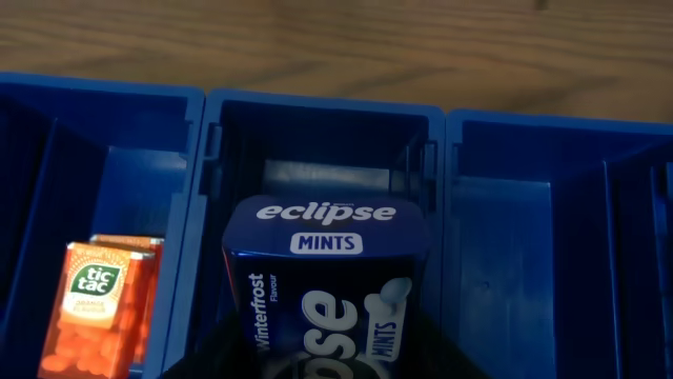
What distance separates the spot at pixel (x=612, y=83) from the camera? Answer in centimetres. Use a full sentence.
From the lens, the spot at pixel (x=612, y=83) is about 23.5cm away.
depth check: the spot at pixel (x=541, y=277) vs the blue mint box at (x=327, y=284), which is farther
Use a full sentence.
Ranking the spot at pixel (x=541, y=277) and the blue mint box at (x=327, y=284) by depth, the farther comes out as the spot at pixel (x=541, y=277).
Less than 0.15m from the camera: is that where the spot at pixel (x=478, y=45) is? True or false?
False
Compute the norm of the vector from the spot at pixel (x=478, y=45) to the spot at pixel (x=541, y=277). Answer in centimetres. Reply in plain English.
Straight-line distance, the spot at pixel (x=478, y=45) to the spot at pixel (x=541, y=277): 15.9cm.
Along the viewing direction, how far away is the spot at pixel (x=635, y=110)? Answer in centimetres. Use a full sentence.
From the viewpoint of this photo, the spot at pixel (x=635, y=110) is 23.1cm away.
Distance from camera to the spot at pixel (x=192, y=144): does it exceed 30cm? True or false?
False
